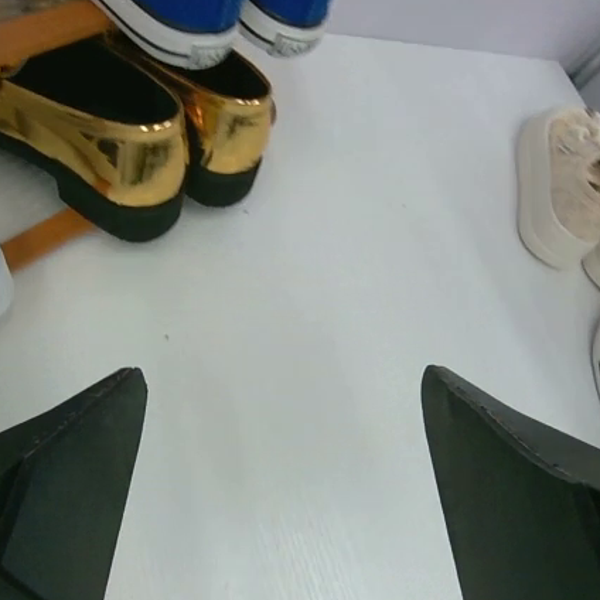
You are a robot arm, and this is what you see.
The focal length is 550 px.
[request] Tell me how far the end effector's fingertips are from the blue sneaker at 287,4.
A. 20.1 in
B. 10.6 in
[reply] B
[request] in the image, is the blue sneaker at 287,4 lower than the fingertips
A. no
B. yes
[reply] A
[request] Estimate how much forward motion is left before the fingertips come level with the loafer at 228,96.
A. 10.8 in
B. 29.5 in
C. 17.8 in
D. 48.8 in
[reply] A
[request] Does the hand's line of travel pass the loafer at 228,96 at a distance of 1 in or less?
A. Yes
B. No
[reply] B
